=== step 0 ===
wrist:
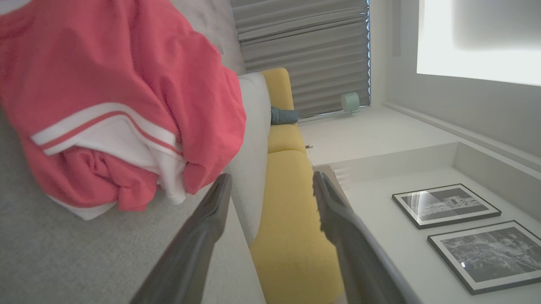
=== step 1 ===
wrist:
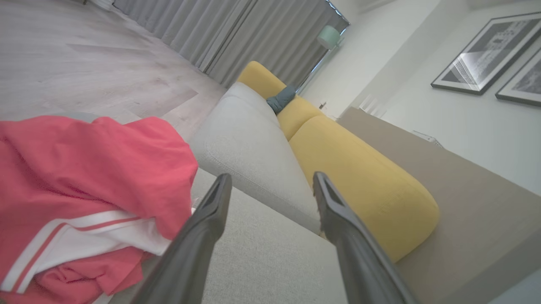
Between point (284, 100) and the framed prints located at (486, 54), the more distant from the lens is point (284, 100).
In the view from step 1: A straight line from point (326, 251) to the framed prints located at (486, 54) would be 1.8 m long.
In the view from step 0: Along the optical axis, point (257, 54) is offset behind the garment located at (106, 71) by 3.3 m.
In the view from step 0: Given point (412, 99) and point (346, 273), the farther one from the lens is point (412, 99).
